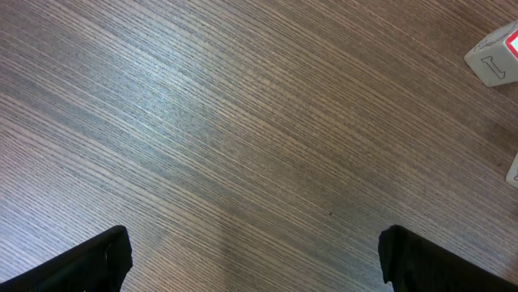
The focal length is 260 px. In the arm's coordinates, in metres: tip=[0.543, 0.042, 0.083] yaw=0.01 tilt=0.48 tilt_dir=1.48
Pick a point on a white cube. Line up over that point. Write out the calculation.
White cube: pixel (491, 59)
Where the gripper would land: (251, 196)
Error right in the picture ≈ 0.161 m
Error up in the picture ≈ 0.096 m
Picture right, in the arm's axes = (cos(yaw), sin(yaw)) = (cos(0.01), sin(0.01)) = (1.000, 0.010)
Picture up, in the arm's axes = (-sin(yaw), cos(yaw)) = (-0.010, 1.000)
Move = error right * picture right + error up * picture up = 0.161 * (1.000, 0.010) + 0.096 * (-0.010, 1.000) = (0.160, 0.098) m
New position = tip + move = (0.543, 0.042) + (0.160, 0.098) = (0.703, 0.140) m
Length of the move = sqrt(0.160^2 + 0.098^2) = 0.188 m
Lined up to begin with (within 0.02 m)? 0.188 >= 0.02, so no
